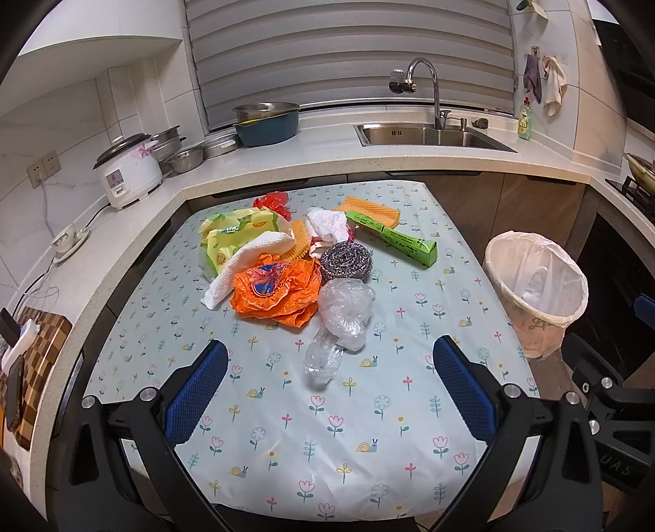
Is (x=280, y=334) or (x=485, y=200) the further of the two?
(x=485, y=200)

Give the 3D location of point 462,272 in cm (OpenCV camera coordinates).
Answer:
(20.6, 1.1, 34.9)

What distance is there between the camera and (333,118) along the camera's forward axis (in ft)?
3.345

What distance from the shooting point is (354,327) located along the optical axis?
273 mm

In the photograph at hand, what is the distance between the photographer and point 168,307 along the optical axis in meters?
0.380

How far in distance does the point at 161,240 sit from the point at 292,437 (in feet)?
1.914

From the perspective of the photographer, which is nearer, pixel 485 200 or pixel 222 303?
pixel 222 303

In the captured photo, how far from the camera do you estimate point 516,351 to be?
0.770 ft

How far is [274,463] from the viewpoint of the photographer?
0.620 ft

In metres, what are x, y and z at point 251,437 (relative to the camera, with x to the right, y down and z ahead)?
(-0.081, 0.181, 0.212)

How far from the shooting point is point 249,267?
1.270 feet

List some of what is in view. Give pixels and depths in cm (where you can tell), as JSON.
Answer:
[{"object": "orange bag", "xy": [276, 293], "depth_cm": 30.6}, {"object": "flowered tablecloth", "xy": [328, 430], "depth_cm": 21.4}, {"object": "orange sponge cloth", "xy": [373, 213]}, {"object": "sink", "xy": [430, 135], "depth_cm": 96.0}, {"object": "table", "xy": [409, 355], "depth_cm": 26.7}, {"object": "steel scourer", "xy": [346, 260], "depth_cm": 34.7}]

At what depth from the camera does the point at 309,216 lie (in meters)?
0.434

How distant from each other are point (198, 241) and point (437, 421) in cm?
57.4

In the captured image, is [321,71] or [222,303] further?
[321,71]

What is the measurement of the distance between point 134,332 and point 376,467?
0.429 metres

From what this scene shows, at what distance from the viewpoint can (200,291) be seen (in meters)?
0.398

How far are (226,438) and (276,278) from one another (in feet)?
0.721
